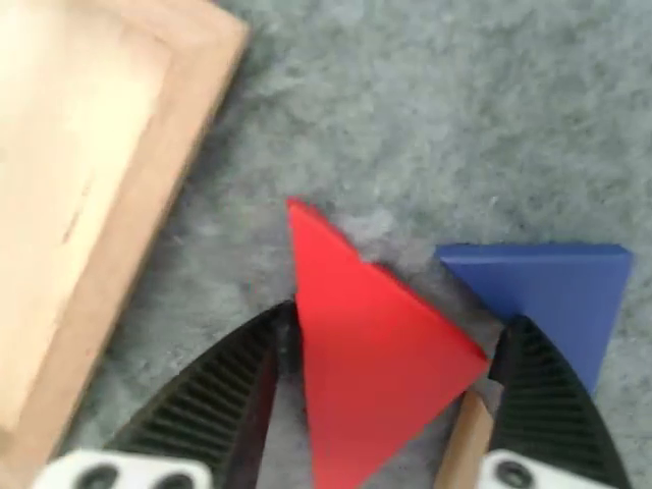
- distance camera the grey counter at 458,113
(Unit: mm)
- The estimated depth of the grey counter at 458,113 from the camera is 115 mm.
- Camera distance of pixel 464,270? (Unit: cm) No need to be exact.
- Pixel 464,270 is at a depth of 12 cm.
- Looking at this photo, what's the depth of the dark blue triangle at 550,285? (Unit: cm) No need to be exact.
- The depth of the dark blue triangle at 550,285 is 12 cm.
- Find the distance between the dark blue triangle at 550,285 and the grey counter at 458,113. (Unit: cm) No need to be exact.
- A string stretched from the dark blue triangle at 550,285 to the grey counter at 458,113 would measure 5 cm.
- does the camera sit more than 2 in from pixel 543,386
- Yes
